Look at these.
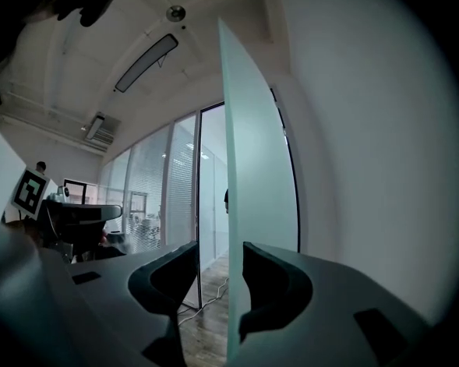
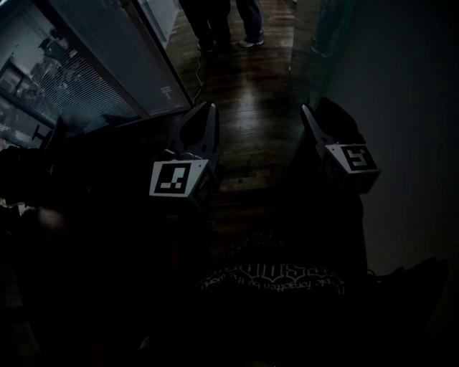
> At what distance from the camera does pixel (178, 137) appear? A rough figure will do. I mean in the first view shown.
Close to 1.4 m.
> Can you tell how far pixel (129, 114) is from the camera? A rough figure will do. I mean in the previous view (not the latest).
2.2 m or so.
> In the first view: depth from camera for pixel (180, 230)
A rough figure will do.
About 1.1 m from the camera.
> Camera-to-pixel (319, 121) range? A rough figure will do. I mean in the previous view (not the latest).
It's 0.7 m away.
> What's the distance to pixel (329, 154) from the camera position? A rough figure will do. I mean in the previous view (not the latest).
Approximately 0.7 m.
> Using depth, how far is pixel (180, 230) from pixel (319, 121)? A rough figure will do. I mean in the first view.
It's about 1.6 m.
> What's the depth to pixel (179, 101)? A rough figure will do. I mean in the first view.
I'd estimate 1.5 m.
